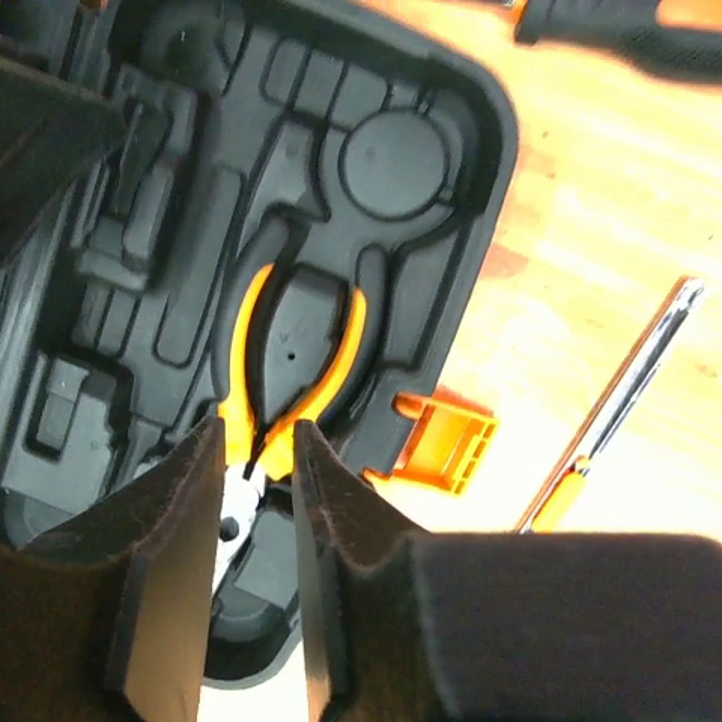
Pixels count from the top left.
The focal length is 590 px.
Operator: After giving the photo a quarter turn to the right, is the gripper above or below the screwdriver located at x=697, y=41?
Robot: Above.
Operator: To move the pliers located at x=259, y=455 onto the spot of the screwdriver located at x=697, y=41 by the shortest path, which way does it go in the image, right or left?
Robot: Right.
